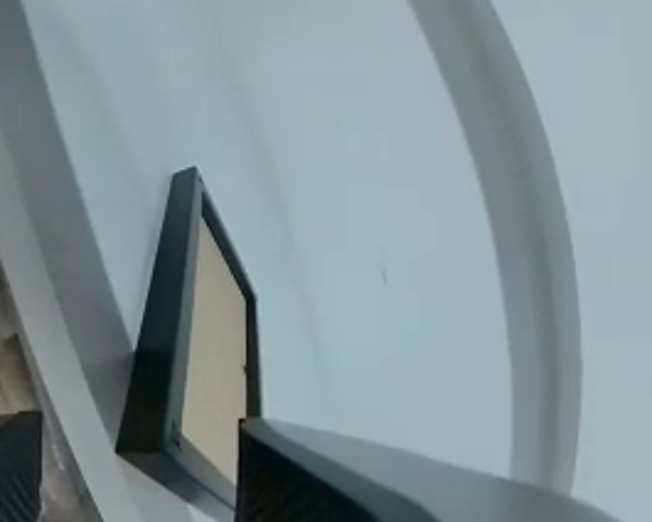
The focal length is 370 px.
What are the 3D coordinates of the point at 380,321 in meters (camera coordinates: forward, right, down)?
(1.163, 0.160, 0.173)

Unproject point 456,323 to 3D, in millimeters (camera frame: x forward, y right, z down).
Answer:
(1180, 385, 178)

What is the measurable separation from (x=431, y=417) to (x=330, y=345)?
398 millimetres

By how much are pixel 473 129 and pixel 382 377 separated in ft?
2.471

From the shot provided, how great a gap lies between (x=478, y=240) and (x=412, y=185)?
0.246 metres

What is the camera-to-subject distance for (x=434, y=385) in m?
1.199

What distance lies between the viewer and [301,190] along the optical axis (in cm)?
110.1

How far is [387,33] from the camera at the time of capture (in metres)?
1.065

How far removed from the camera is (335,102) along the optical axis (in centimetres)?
107.9

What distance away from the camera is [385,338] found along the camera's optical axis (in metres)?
1.171

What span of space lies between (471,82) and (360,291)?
0.679 metres

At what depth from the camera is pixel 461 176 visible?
1132mm

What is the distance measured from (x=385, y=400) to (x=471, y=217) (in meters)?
0.578

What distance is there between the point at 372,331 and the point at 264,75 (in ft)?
2.660

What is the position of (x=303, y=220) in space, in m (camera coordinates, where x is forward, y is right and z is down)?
(1.112, -0.060, -0.116)

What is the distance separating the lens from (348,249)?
3.712 feet

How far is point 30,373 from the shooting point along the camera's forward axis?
0.789 meters

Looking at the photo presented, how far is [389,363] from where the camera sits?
1.181 m
